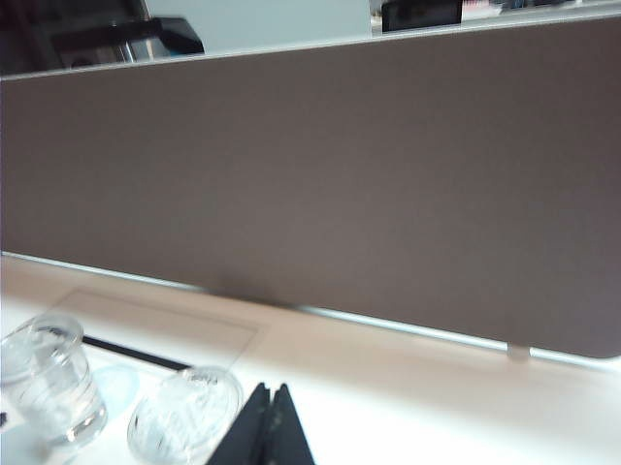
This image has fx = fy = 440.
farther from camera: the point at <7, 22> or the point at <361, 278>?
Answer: The point at <7, 22>.
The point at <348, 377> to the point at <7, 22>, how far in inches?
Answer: 138.6 in.
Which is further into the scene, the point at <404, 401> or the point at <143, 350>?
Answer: The point at <143, 350>.
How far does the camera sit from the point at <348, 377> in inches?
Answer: 20.0 in.
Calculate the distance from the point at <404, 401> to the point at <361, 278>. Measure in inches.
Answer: 5.6 in.
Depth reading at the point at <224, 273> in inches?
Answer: 25.1 in.
